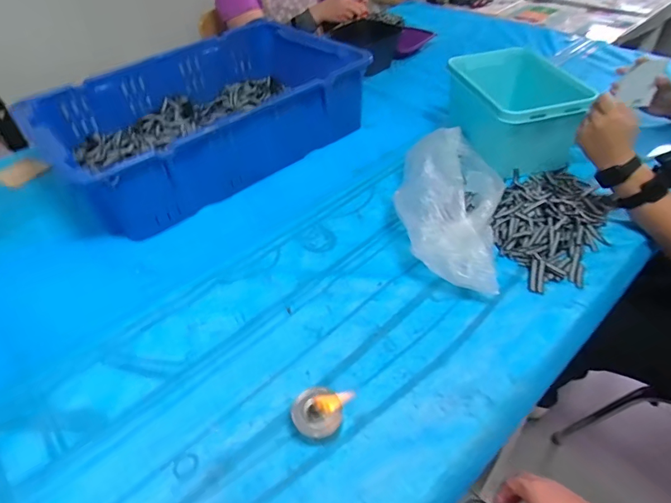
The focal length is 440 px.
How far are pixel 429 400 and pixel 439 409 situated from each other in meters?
0.02

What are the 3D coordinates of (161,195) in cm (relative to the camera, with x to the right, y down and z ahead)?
(-30.9, -9.9, 78.5)

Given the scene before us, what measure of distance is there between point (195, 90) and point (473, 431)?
1009 millimetres

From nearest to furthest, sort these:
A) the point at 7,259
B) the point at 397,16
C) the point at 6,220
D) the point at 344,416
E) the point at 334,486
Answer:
1. the point at 334,486
2. the point at 344,416
3. the point at 7,259
4. the point at 6,220
5. the point at 397,16

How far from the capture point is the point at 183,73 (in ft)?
3.60

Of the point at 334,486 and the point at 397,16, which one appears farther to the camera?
the point at 397,16

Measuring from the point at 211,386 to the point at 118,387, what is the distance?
0.423 ft

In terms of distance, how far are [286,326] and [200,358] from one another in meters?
0.13

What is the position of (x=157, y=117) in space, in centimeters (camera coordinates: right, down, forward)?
(-42.7, -32.1, 106.4)

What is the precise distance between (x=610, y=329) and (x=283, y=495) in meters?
0.76

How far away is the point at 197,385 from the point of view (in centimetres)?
60.6

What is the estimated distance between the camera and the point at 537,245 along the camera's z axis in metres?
0.70

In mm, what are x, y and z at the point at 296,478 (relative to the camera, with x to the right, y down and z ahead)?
(-45, 264, 514)

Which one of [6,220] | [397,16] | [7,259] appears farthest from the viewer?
[397,16]

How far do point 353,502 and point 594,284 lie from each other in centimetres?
47.1

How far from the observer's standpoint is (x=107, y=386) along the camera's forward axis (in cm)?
60.9

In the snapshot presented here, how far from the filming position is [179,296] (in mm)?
717

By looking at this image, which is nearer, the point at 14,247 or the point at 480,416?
the point at 480,416

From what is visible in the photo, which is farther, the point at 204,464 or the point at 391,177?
the point at 391,177

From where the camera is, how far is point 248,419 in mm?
566

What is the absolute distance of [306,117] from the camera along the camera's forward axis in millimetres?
920

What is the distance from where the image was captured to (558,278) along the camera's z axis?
0.68 metres

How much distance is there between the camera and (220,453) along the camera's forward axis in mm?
536
